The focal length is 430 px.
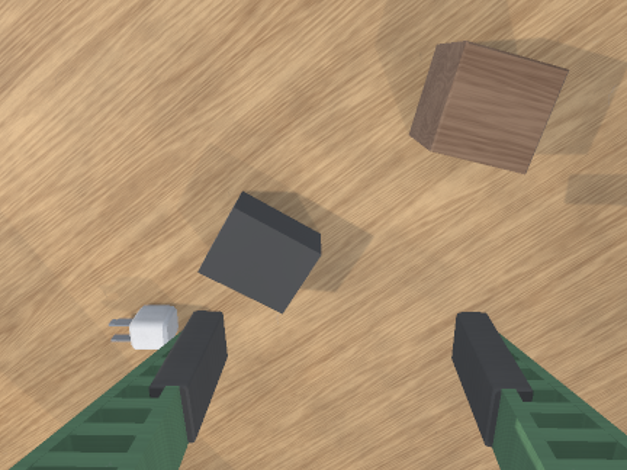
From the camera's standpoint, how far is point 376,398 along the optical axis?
0.36 metres

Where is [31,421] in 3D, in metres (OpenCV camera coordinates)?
(-0.233, 0.154, 0.367)

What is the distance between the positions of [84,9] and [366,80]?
0.17m

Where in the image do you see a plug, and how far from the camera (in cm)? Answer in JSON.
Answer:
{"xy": [148, 327], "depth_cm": 30.1}

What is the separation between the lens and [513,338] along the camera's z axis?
1.120 ft

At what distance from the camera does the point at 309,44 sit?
0.851ft

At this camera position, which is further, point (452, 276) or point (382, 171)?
point (452, 276)

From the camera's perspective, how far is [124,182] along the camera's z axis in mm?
291

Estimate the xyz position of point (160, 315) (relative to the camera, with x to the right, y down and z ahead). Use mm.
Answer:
(-108, 57, 310)

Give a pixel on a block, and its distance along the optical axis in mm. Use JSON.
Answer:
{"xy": [261, 253], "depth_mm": 272}

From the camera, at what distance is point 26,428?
370 mm

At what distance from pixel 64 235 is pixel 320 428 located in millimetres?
254

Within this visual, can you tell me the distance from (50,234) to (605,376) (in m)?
0.45

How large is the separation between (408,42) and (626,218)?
0.20 m

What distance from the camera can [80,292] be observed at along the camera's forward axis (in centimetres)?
32.2

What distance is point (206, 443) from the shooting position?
0.38m

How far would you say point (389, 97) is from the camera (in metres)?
0.27
